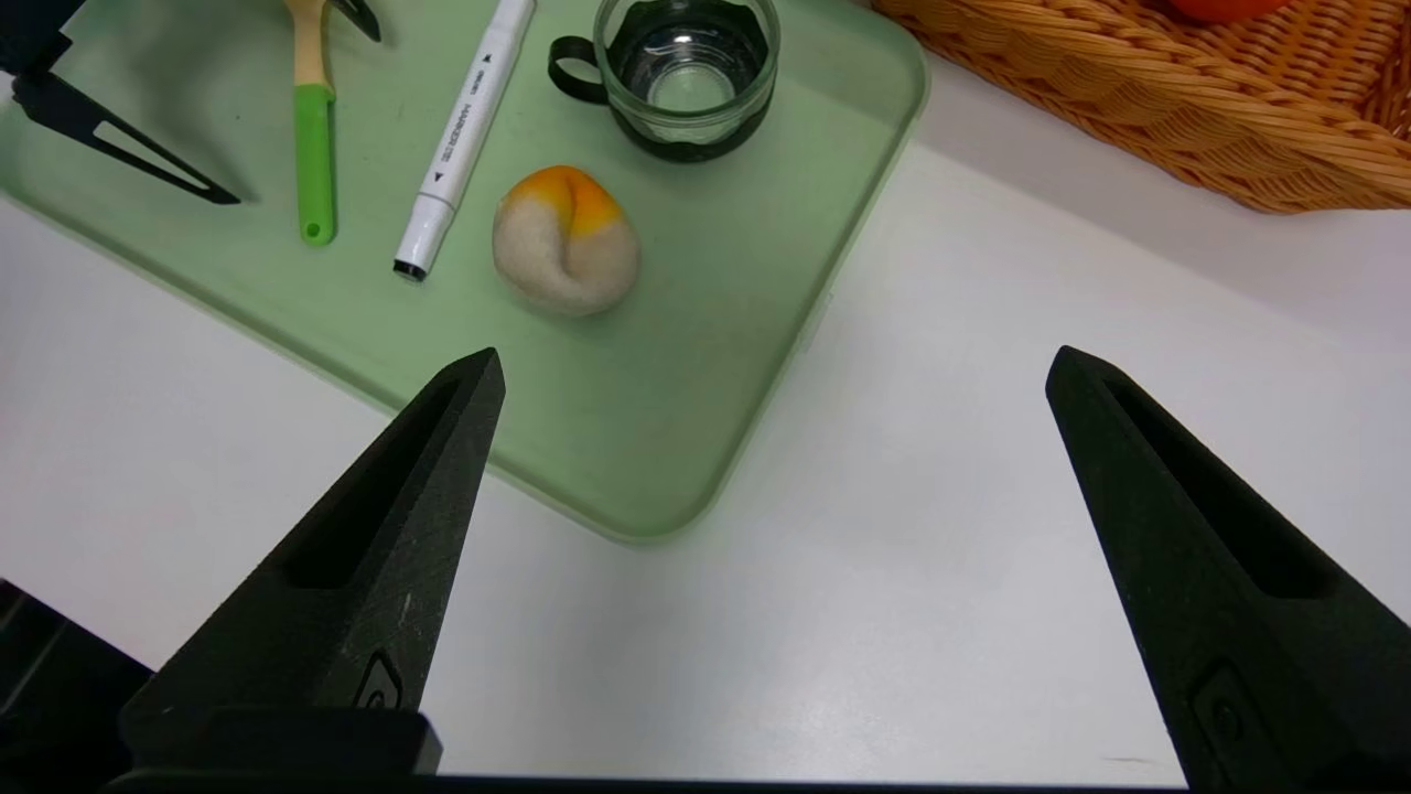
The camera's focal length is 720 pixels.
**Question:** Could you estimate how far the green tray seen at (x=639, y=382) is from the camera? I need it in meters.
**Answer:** 0.317 meters

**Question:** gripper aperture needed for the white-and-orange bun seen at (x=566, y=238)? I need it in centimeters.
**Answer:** 6.0 centimeters

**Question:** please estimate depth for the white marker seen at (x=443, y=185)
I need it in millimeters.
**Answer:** 318 millimeters

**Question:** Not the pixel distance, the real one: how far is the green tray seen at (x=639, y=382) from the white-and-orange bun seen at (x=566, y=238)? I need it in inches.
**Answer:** 2.7 inches

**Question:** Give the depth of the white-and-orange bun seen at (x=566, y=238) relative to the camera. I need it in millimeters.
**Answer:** 289 millimeters

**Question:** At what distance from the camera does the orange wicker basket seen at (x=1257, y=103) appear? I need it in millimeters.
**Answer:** 241 millimeters

